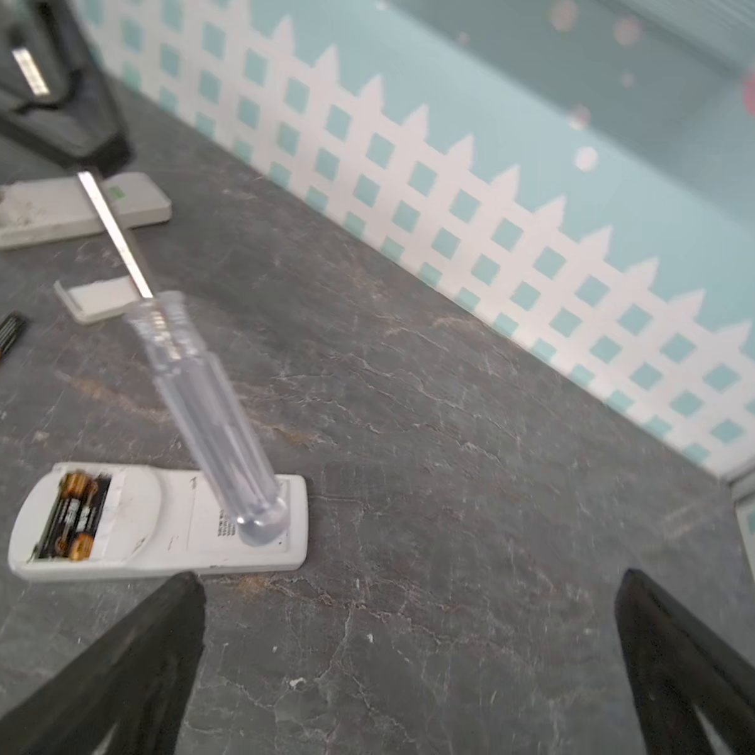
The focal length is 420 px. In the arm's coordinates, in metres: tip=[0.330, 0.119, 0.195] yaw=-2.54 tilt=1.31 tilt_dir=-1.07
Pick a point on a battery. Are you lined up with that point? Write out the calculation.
Battery: at (15, 323)
Spot straight below the gripper: (263, 741)
Error right in the picture ≈ -0.215 m
Error up in the picture ≈ 0.191 m
Picture right, in the arm's axes = (cos(yaw), sin(yaw)) = (cos(-2.54), sin(-2.54)) = (-0.824, -0.566)
Picture up, in the arm's axes = (-sin(yaw), cos(yaw)) = (0.566, -0.824)
Move = error right × picture right + error up × picture up = -0.215 × (-0.824, -0.566) + 0.191 × (0.566, -0.824) = (0.285, -0.036) m
Goal = tip + move = (0.330, 0.119) + (0.285, -0.036) = (0.615, 0.083) m
Length of the move = √(0.285² + (-0.036)²) = 0.287 m
Lined up (within 0.02 m)? 0.287 ≥ 0.02, so no
